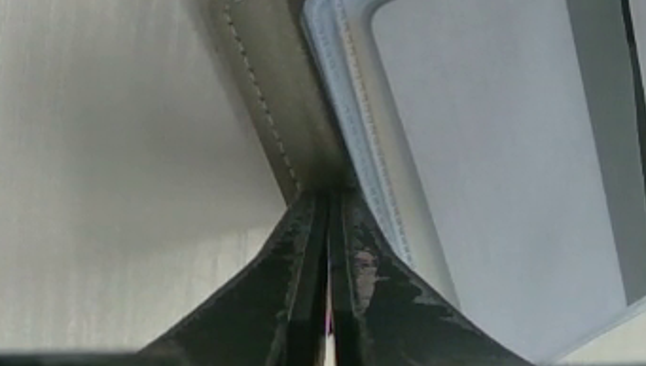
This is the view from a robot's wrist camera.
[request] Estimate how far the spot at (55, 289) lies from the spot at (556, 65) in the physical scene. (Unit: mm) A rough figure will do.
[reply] 96 mm
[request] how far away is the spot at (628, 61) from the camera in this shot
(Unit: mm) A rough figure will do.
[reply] 148 mm
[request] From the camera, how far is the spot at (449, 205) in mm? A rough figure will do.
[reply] 149 mm
